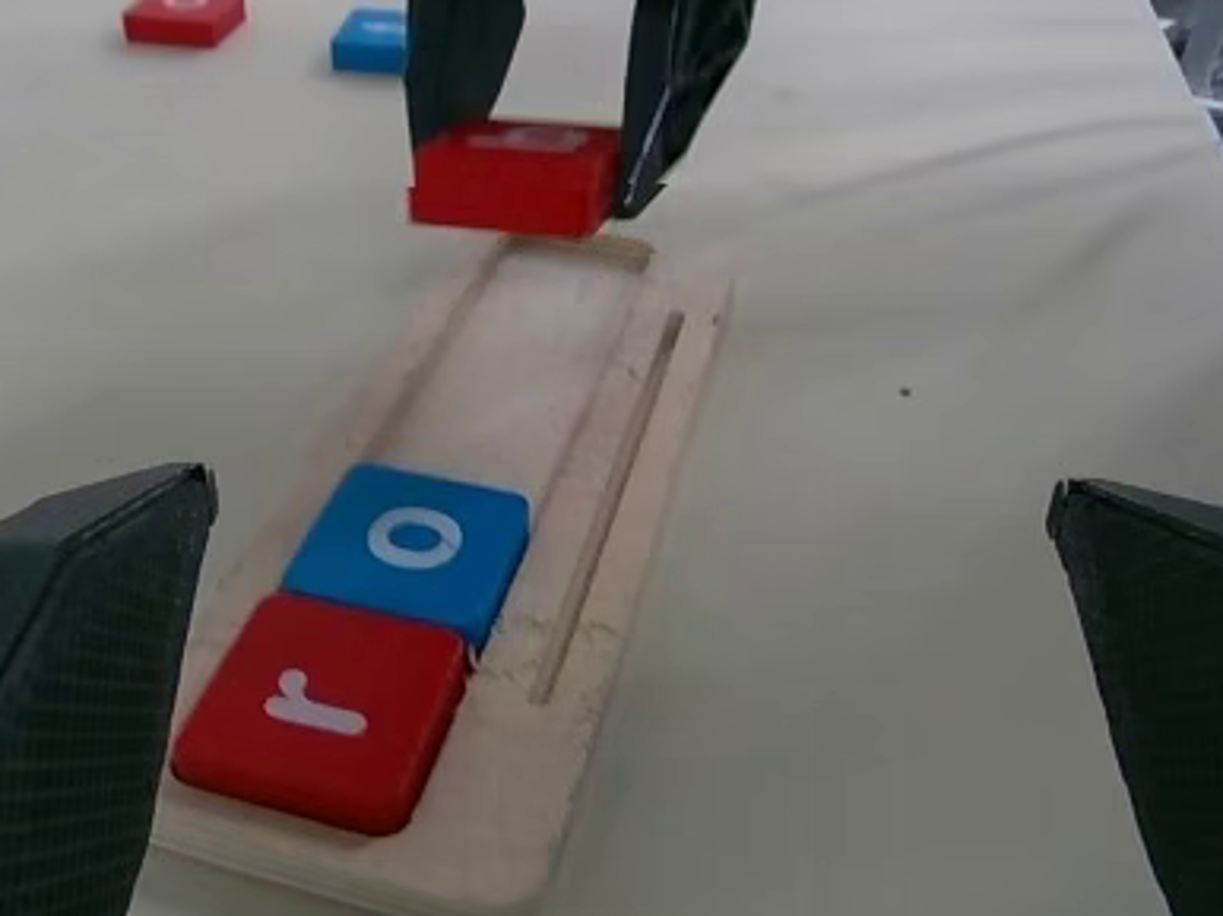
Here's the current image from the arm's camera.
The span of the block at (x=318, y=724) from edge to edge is 0.03m.
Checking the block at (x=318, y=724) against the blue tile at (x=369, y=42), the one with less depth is the block.
